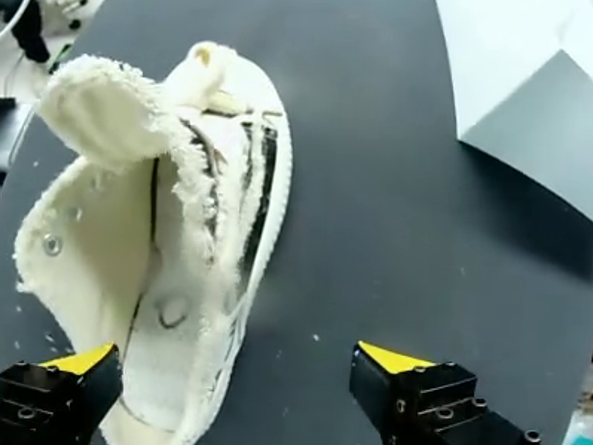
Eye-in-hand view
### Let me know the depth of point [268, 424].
0.181 metres or so.

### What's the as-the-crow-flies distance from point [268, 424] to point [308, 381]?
Roughly 0.041 metres.

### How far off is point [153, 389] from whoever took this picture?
About 0.165 metres from the camera.

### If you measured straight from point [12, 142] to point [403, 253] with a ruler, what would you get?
Straight line: 0.974 metres.

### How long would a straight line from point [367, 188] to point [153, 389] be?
Approximately 0.201 metres.

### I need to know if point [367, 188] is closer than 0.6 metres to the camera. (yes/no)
yes

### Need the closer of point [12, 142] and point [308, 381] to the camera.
Point [308, 381] sits closer.

